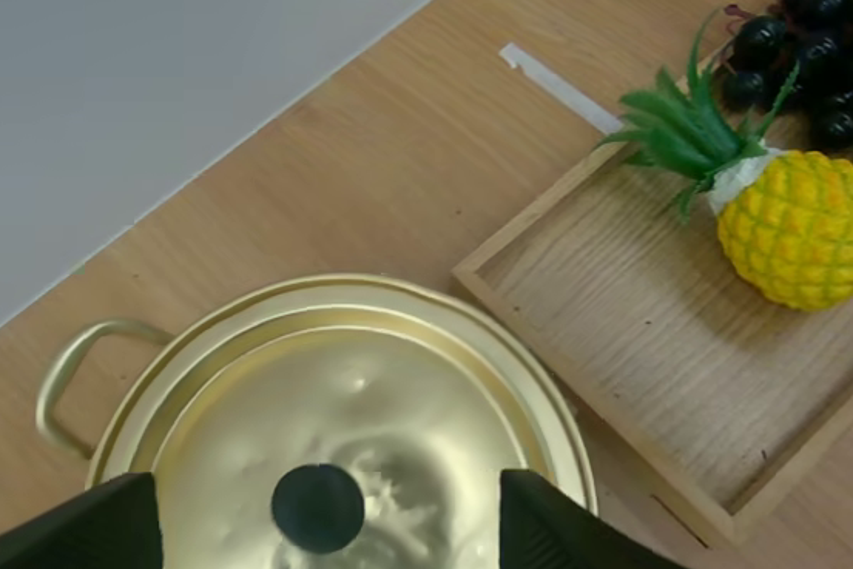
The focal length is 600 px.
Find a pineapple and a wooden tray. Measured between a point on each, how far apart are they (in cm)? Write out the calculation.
Pineapple: pixel (793, 210), depth ~ 22.8 cm
Wooden tray: pixel (728, 386), depth ~ 26.0 cm
Gap in the image plane ~ 7.0 cm
Depth gap = 26.0 - 22.8 = 3.2 cm
Total distance = sqrt(gap in the image plane**2 + depth gap**2) = sqrt(7.0**2 + 3.2**2) = 7.7 cm
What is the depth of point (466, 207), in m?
0.31
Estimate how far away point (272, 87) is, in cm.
32.6
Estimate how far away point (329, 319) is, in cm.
22.1
